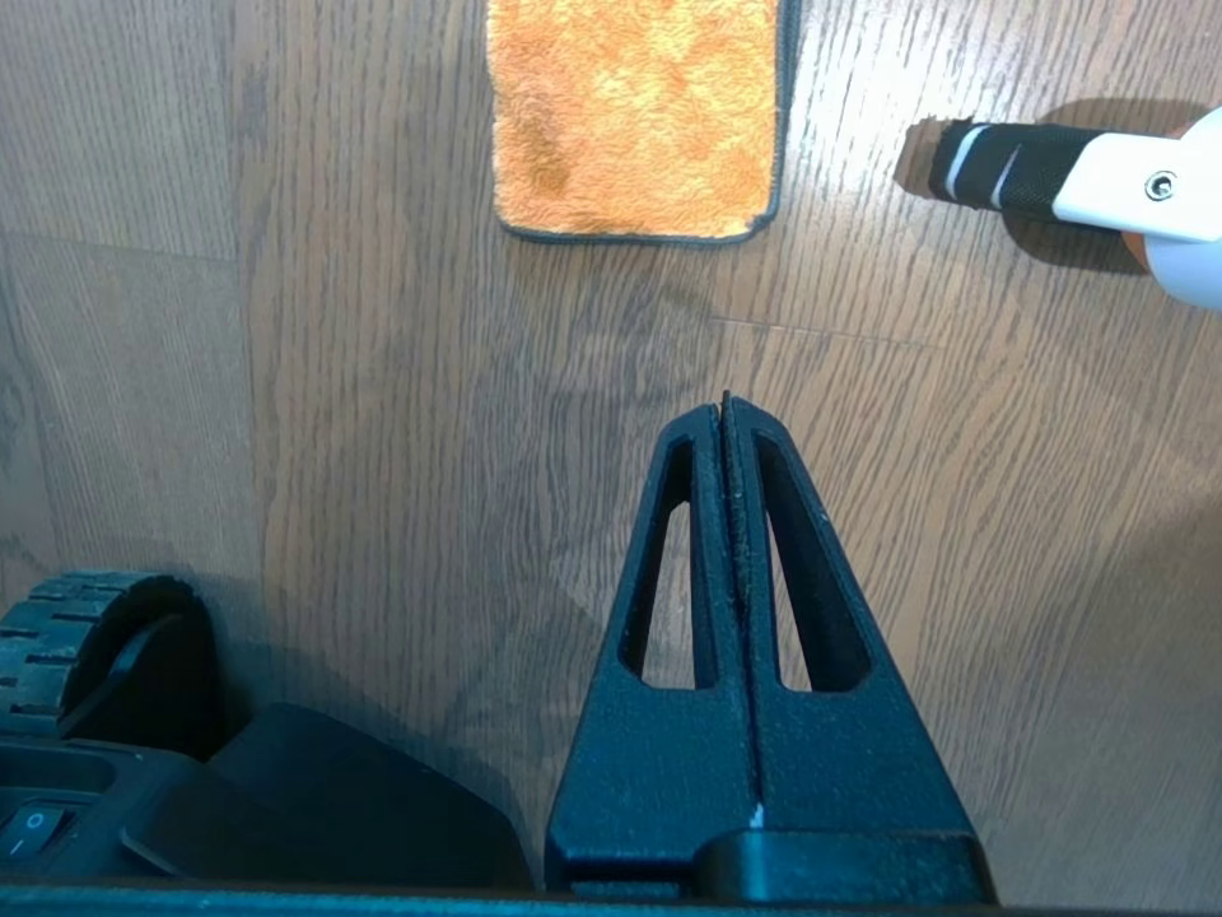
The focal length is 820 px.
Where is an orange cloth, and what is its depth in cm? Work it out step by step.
Position in the image: (635, 113)
Opposite edges: (494, 121), (786, 121)
Apparent span = 786 - 494 = 292 px
Real span: about 14.0 cm
Depth = focal length * real span / apparent span = 820 * 14.0 / 292 = 39.3 cm
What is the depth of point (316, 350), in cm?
44.8
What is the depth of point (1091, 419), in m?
0.444
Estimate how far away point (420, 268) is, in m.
0.429
